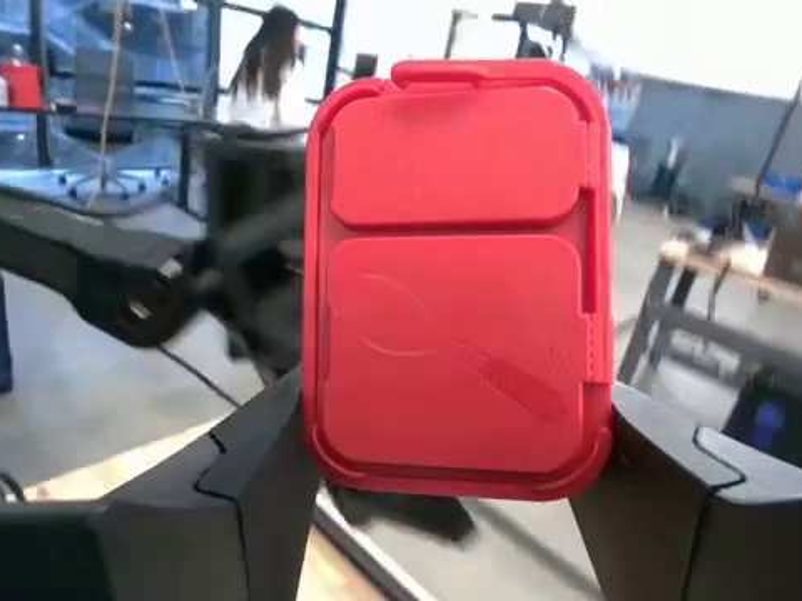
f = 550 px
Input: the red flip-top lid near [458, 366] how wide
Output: ~1.8 in
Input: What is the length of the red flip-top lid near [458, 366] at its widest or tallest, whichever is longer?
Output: ~2.6 in
